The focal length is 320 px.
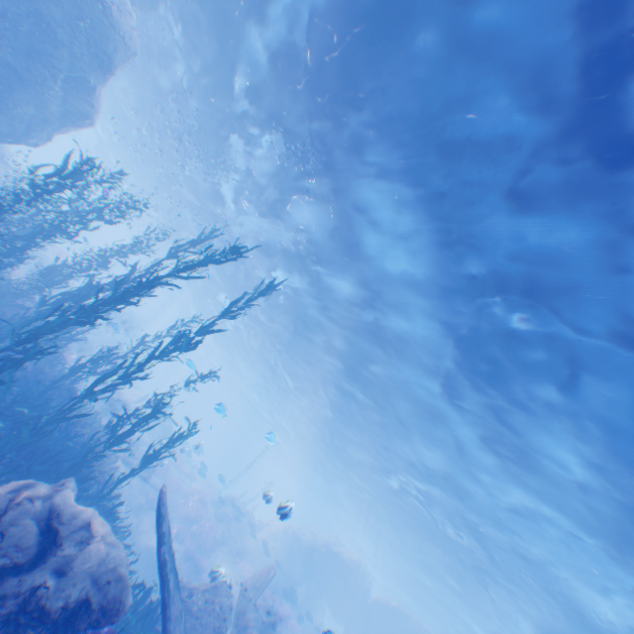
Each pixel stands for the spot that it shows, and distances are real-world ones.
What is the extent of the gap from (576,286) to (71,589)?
11664 mm

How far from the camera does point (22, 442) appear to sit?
7395 millimetres

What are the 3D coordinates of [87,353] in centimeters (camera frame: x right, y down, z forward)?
(-1959, 309, 2708)

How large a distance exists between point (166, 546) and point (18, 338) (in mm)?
5842

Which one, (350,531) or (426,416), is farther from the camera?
(350,531)

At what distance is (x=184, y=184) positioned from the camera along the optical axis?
23.9 m

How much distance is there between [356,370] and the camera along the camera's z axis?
61.3ft

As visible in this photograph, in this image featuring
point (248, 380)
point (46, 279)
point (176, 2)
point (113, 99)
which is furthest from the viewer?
point (248, 380)

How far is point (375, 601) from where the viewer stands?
26.7 m

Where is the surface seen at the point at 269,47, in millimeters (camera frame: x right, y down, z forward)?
(-1676, -9613, 11289)

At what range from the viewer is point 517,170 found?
7617 millimetres

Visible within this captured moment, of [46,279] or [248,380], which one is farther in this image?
[248,380]

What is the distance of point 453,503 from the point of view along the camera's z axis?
1809cm

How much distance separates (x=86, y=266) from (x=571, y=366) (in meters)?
17.2

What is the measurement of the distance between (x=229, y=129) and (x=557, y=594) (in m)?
27.6

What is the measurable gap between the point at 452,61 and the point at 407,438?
16.9 m

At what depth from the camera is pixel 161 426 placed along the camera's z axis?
27.8 meters

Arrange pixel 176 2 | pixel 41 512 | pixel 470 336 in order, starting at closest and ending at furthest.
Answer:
pixel 41 512, pixel 470 336, pixel 176 2

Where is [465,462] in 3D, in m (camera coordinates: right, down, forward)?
(7.10, 6.96, 15.20)

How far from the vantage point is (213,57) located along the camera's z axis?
547 inches

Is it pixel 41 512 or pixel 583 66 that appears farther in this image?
pixel 583 66

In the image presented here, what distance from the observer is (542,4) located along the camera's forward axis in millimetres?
5973

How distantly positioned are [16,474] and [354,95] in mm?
13678
